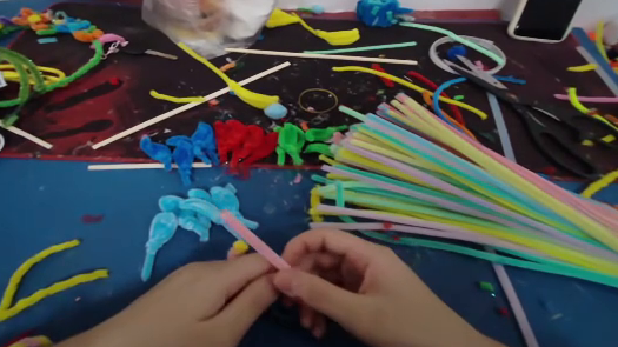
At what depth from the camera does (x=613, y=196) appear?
15.38 inches

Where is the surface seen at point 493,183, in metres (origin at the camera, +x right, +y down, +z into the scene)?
(0.139, 0.006, 0.313)

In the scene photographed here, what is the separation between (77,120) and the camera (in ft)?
1.087

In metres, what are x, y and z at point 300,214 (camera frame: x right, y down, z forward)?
(-0.009, 0.041, 0.327)

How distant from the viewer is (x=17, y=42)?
360 mm

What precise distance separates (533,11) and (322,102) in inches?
12.92

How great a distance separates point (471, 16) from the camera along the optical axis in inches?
20.30

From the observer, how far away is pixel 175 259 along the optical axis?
299 mm

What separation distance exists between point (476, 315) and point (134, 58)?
0.430 meters

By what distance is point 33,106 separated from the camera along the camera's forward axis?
1.085 ft

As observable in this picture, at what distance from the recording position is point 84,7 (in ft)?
1.362

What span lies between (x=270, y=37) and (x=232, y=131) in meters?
0.192

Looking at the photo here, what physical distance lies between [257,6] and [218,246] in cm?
30.1

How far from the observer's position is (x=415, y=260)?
33.1cm

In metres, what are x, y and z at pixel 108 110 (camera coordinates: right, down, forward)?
(-0.195, -0.078, 0.338)

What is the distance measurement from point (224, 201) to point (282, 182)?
0.055m

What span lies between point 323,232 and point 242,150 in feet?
0.385

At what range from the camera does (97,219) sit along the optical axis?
30.5 centimetres
